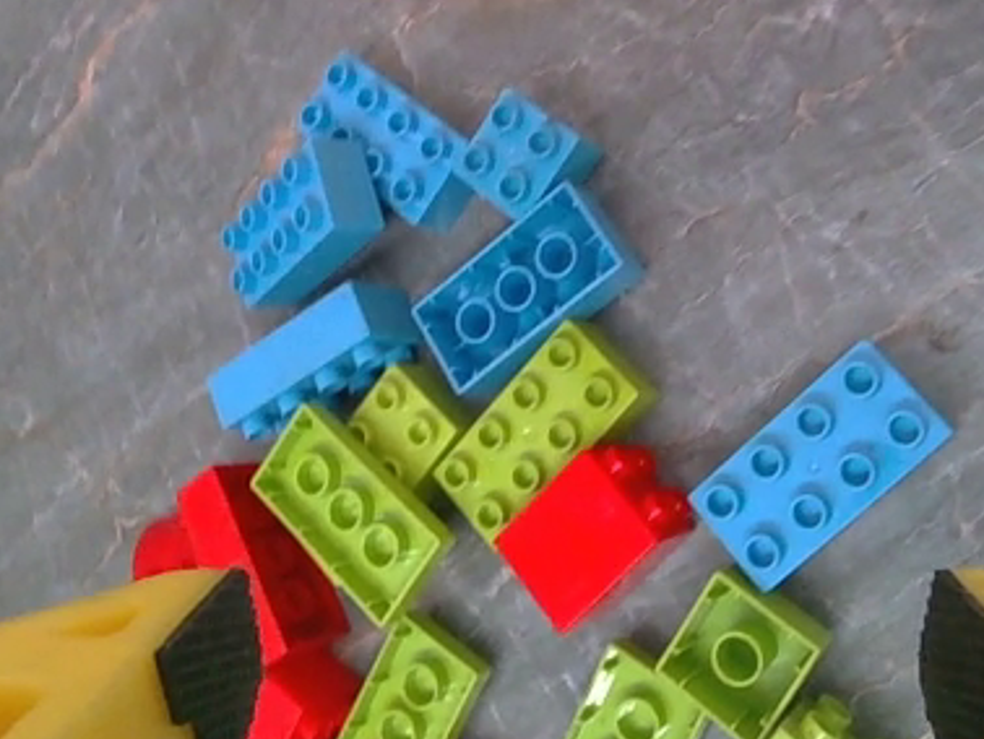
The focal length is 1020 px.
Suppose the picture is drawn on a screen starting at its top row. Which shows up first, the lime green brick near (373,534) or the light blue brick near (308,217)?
the light blue brick
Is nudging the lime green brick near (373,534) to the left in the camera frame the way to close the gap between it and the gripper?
no
